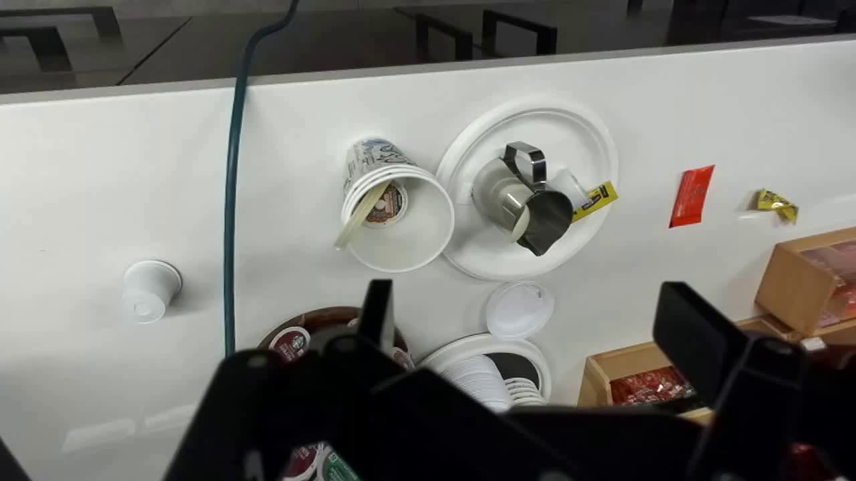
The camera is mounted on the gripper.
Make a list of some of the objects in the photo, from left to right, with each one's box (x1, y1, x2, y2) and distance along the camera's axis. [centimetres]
white coffee pod: [120, 260, 183, 323], 45.3 cm
brown round bowl: [258, 306, 409, 352], 54.1 cm
white paper cup: [340, 138, 454, 273], 42.3 cm
white paper plate: [418, 333, 552, 400], 62.2 cm
white paper plate: [437, 99, 619, 281], 53.4 cm
metal milk pitcher: [473, 142, 574, 256], 50.5 cm
white plastic lid: [484, 281, 555, 340], 63.6 cm
yellow candy wrapper: [572, 182, 618, 224], 56.5 cm
wooden box: [577, 317, 797, 423], 71.9 cm
red packet: [669, 165, 715, 228], 62.9 cm
yellow candy wrapper: [756, 189, 798, 223], 66.6 cm
wooden box: [756, 228, 856, 337], 71.3 cm

